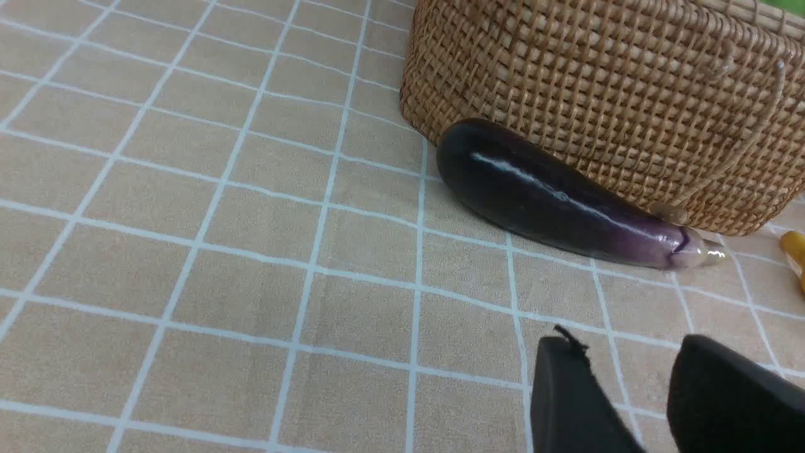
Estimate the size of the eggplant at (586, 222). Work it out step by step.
Physical size ≈ 14.9 cm
Edges: (440, 143), (672, 269)
Size in the image = √((672 - 440)² + (269 - 143)²) = 264 px
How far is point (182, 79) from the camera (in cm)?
31.6
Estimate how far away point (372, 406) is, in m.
0.214
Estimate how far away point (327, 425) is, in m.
0.204
